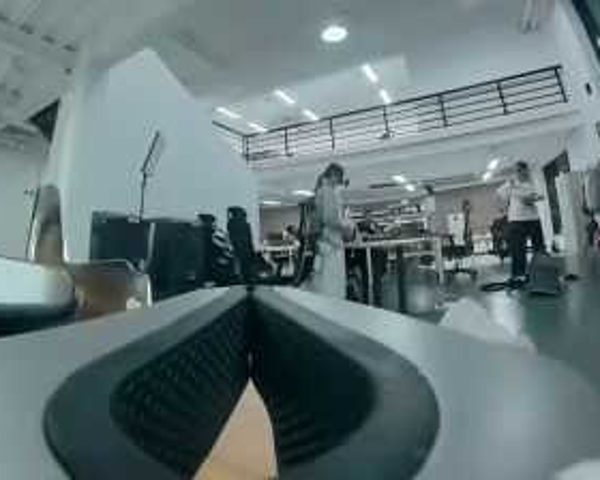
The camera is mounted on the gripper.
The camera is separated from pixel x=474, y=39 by 5635 millimeters.
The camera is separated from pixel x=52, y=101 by 2805 millimeters.
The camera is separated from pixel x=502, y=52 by 5456 millimeters.
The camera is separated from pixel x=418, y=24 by 5616 millimeters.
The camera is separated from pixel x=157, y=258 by 3304 millimeters.
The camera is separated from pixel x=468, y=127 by 5824 millimeters.
